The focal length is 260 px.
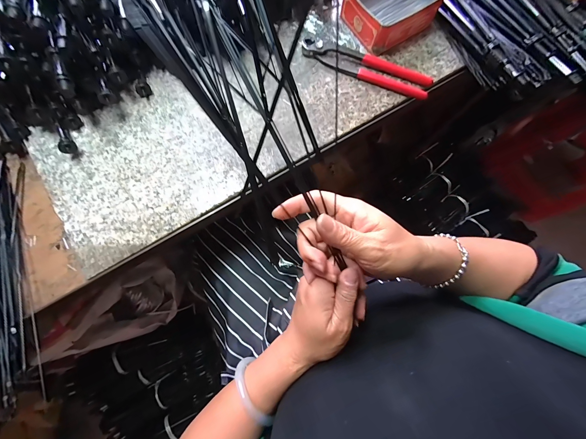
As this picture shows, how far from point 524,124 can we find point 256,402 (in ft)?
4.829

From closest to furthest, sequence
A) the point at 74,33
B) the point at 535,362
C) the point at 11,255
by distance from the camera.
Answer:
the point at 535,362 < the point at 74,33 < the point at 11,255

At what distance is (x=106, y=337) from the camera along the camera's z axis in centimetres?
66.0

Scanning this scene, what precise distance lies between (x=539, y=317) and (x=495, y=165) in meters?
1.316

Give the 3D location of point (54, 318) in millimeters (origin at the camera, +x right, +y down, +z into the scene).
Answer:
(-514, 215, 548)

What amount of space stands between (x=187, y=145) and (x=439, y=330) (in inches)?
15.02

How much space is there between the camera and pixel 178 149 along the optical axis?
360mm

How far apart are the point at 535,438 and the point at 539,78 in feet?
1.409

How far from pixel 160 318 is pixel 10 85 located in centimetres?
62.3

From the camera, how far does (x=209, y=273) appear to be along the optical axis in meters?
0.493

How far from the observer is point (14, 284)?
331mm

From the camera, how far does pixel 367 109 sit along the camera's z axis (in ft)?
1.236

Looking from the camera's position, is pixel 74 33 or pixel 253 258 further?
pixel 253 258

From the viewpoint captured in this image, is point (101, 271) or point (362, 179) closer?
point (101, 271)

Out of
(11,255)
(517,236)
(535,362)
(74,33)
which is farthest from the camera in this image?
(517,236)

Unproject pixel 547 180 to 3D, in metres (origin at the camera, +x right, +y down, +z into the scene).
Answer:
(1.182, -0.181, 1.193)

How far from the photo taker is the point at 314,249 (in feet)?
0.727

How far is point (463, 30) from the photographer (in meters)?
0.368

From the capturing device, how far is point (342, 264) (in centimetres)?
24.2

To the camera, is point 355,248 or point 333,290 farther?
point 333,290

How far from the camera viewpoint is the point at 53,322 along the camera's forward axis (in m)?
0.545

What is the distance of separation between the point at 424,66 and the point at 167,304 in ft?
2.755

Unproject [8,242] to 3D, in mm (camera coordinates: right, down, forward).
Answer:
(-383, 31, 342)
